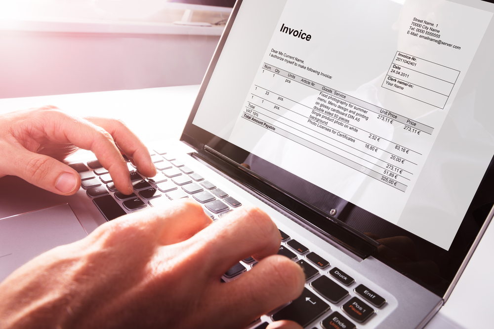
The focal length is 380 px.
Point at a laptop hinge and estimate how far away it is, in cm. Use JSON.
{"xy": [289, 205], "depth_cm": 26.6}
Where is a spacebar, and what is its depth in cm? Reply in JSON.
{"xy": [108, 207], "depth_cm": 24.5}
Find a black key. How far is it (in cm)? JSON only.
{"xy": [329, 289], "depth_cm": 19.7}
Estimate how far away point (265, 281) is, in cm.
16.6
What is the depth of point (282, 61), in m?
0.287
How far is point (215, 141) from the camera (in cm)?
31.3
